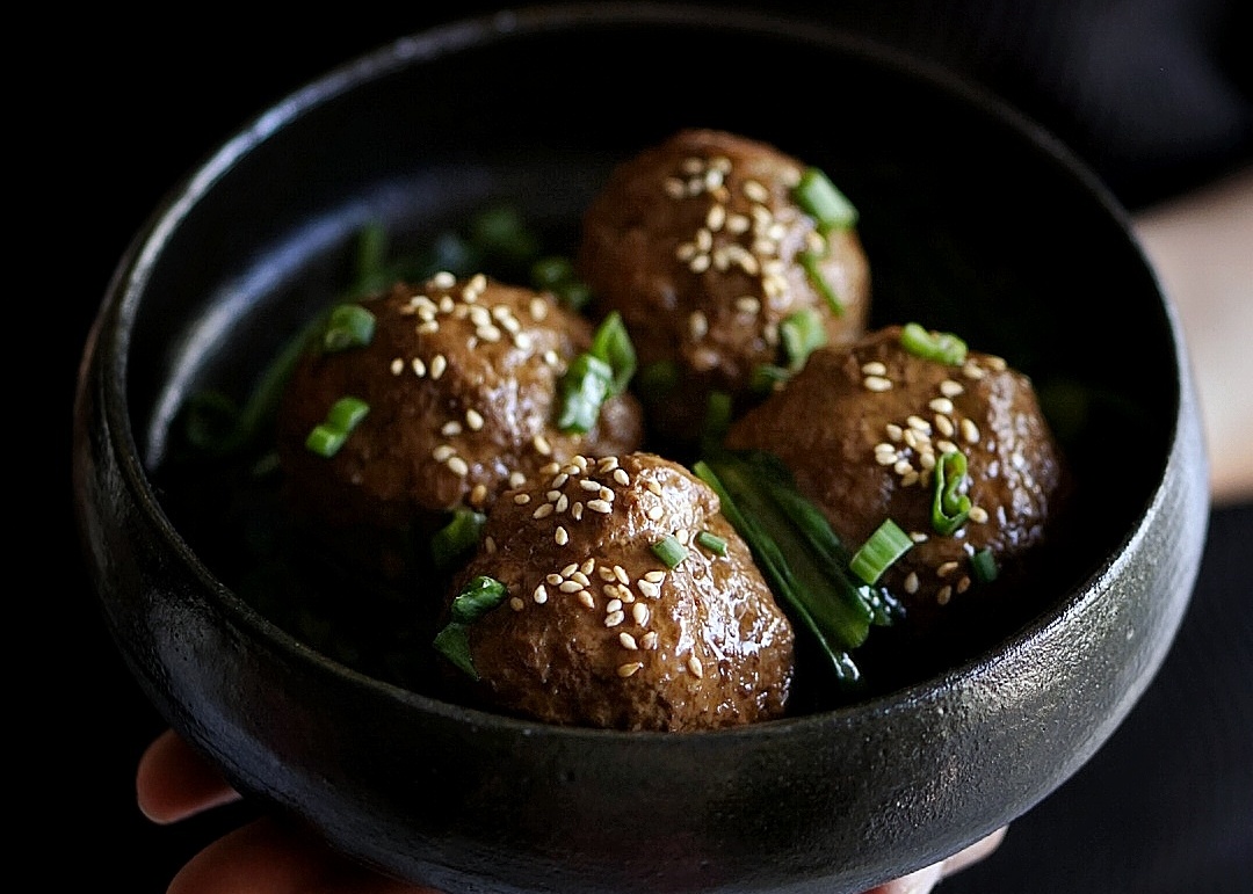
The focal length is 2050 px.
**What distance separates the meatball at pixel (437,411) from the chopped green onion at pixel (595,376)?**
Approximately 24 mm

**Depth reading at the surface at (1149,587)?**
Approximately 271 mm

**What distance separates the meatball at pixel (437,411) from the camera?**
Approximately 287 mm

